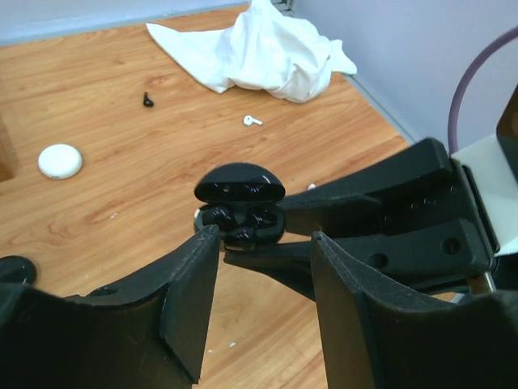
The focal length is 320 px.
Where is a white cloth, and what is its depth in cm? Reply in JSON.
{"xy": [276, 53], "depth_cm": 53.2}
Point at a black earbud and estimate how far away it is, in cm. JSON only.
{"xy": [218, 215], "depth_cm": 15.8}
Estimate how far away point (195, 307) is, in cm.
10.4
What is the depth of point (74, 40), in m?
0.535
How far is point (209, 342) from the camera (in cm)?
35.9
